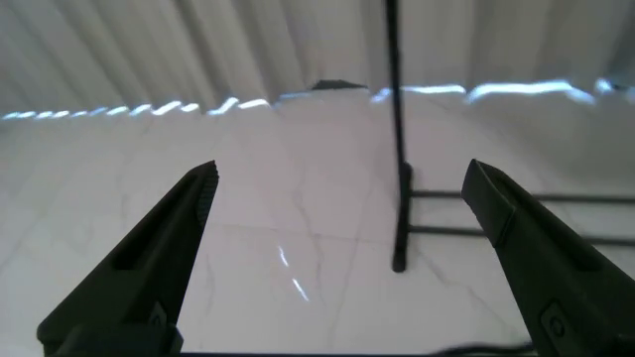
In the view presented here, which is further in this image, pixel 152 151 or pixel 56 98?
pixel 56 98

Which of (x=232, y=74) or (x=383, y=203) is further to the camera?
(x=232, y=74)

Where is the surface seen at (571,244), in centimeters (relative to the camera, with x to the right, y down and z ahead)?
(10.4, 2.5, 13.1)

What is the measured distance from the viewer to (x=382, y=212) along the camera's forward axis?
3.299 feet

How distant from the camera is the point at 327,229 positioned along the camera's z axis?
3.277 feet

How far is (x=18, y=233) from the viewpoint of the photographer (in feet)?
4.26

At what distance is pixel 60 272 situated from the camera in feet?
3.59

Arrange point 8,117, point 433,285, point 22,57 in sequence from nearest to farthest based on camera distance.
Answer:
point 433,285
point 22,57
point 8,117

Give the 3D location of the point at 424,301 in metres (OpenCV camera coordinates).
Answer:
(0.259, 0.292, 0.783)

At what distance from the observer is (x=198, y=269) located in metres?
0.97

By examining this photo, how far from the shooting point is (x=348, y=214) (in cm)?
102.6

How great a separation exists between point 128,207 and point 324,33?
1112 millimetres

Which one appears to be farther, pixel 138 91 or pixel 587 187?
pixel 138 91

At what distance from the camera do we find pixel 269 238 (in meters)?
1.02

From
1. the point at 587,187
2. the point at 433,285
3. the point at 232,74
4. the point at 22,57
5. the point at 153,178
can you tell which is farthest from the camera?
the point at 22,57

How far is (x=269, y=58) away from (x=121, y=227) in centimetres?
100.6

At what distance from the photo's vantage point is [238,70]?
1598 mm

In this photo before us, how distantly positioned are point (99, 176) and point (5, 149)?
3.186ft

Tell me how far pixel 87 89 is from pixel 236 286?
1.75m

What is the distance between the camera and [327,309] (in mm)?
816

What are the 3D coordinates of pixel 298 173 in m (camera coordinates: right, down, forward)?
(-0.073, -0.033, 1.217)

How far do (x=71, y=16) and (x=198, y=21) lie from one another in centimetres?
70.7

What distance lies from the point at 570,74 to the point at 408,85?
24.20 inches
